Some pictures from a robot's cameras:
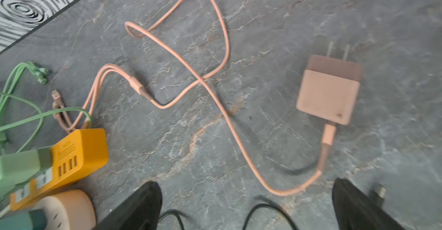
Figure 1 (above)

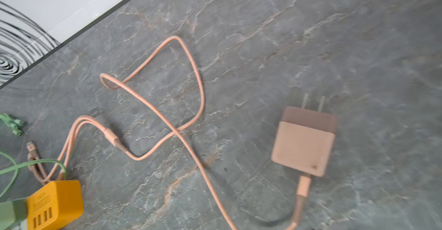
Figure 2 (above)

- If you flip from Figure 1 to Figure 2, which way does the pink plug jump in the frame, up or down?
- Down
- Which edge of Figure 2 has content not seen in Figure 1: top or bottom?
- Top
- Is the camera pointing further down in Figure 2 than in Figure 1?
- No
